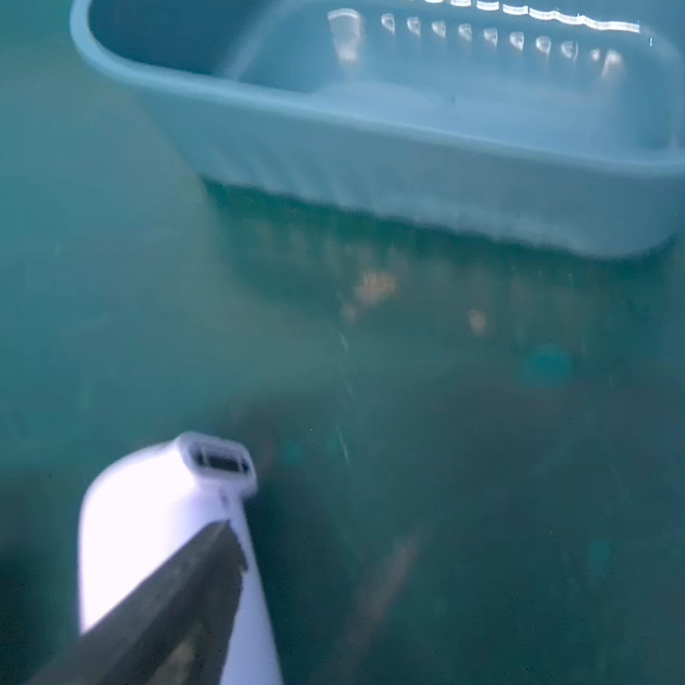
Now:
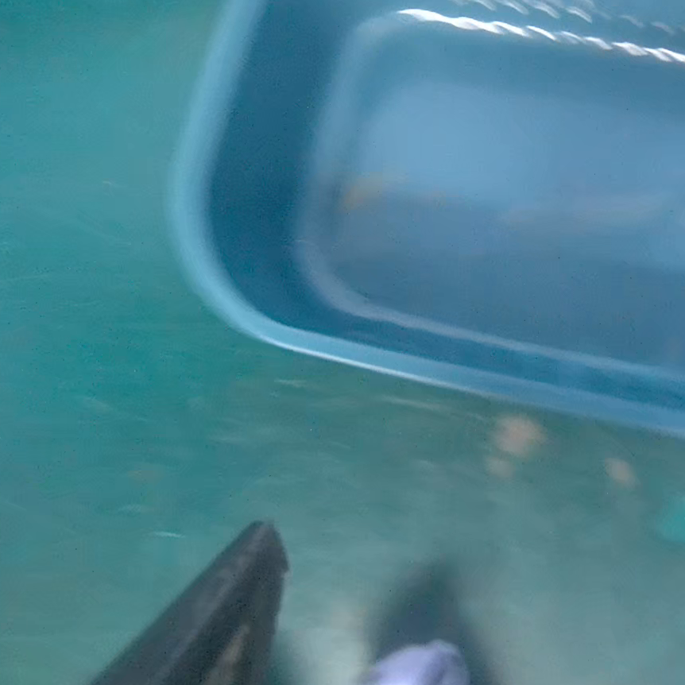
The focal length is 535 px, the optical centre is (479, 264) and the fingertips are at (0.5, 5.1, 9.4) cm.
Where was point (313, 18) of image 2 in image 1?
out of view
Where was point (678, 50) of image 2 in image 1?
[557, 12]
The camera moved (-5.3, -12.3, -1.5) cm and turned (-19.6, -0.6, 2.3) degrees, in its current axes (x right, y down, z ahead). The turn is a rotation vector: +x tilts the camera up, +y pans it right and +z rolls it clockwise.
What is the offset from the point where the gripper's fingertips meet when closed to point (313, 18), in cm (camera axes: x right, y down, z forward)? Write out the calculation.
In image 1: out of view, so can't triangulate
Estimated depth ≈ 21.9 cm
Right of the camera ≈ -6.8 cm
Down from the camera ≈ -9.4 cm
Offset = (right, down, depth) - fingertips = (-6.8, -9.4, 21.9) - (0.5, 5.1, 9.4) = (-7.3, -14.5, 12.5) cm
Between the fingers? no
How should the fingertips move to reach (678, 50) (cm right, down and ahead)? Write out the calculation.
In image 1: (557, 12)
Lens distortion: small
With the camera's turn undone = (557, 12) rotated by (19.6, 0.6, -2.3) degrees = (568, -273)
Parallax in y = -273 - 50 = -323 px
Pixels from centre = -273 - 264 = -537 px
Depth = (focal length · move down - pixels from centre · move ahead) / parallax = (535 · (-12.3) - (-537) · (-1.5)) / (-323) = (-6580.5 - 805.5) / (-323) = -7386 / (-323) = 22.9 cm
Right of the camera ≈ 8.5 cm
Down from the camera ≈ -8.5 cm
Offset = (right, down, depth) - fingertips = (8.5, -8.5, 22.9) - (0.5, 5.1, 9.4) = (8.0, -13.6, 13.5) cm
Between the fingers? no
